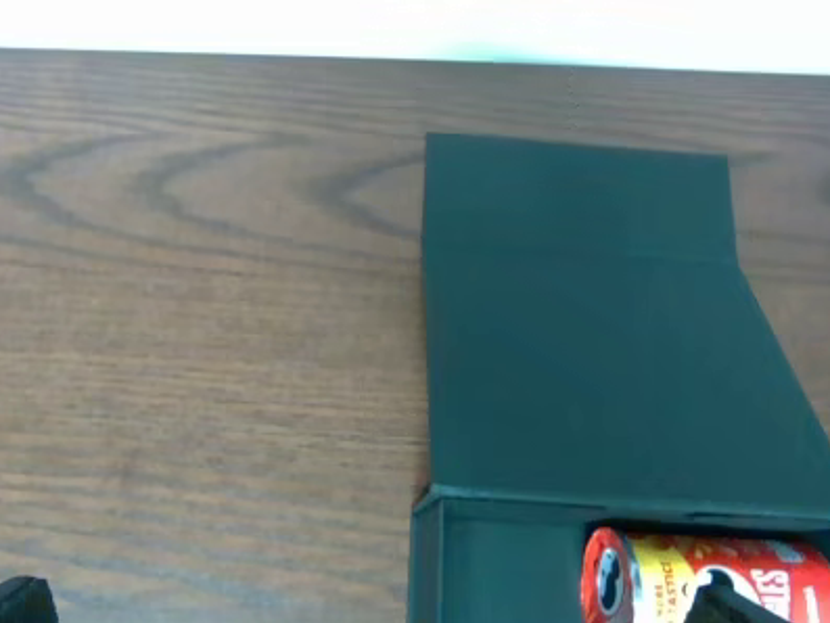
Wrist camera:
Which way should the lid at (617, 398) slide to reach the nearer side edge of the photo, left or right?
Right
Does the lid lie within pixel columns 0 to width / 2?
No
